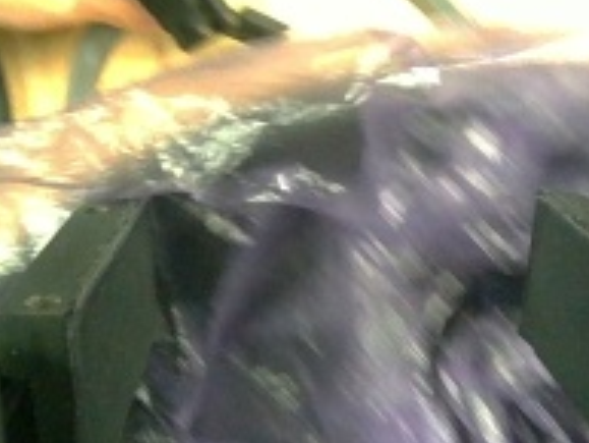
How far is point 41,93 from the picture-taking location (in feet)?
1.289

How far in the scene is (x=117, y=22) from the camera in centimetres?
36.8

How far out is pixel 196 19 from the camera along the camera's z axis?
35.4 centimetres

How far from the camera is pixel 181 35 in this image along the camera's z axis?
1.174 feet

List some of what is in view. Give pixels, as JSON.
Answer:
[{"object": "blurred bag film", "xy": [428, 139]}]
